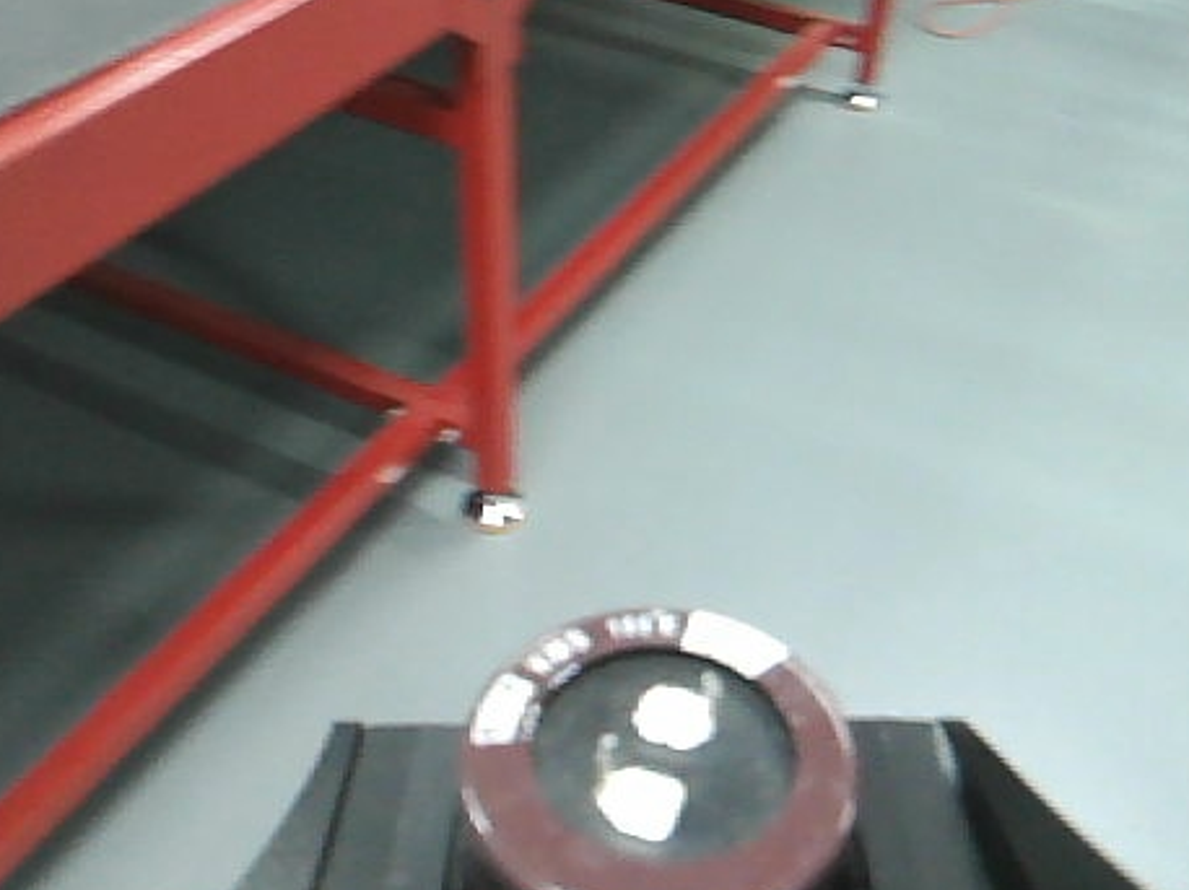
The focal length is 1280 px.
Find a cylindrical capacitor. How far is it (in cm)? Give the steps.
Pixel: (655, 761)
Opposite edges: (468, 870), (832, 870)
Size in pixels = 832 - 468 = 364 px
True size ≈ 2.9 cm
Distance from the camera = focal length * true size / size in pixels = 1280 * 2.9 / 364 = 10.2 cm
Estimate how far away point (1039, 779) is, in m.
1.37
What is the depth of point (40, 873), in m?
1.23
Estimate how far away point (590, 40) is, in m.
2.68
